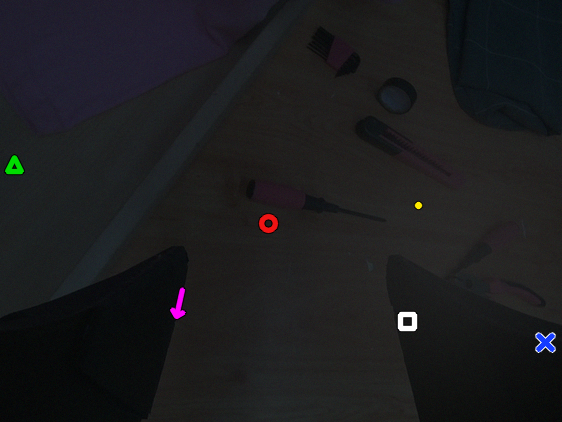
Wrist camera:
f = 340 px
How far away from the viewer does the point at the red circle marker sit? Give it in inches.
13.3 inches

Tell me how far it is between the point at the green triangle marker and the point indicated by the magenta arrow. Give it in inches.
8.9 inches

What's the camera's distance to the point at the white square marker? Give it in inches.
4.7 inches

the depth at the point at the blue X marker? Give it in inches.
2.2 inches

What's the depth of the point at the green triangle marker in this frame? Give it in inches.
10.4 inches

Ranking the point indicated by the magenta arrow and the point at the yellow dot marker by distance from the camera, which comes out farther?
The point at the yellow dot marker

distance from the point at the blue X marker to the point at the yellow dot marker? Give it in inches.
14.4 inches

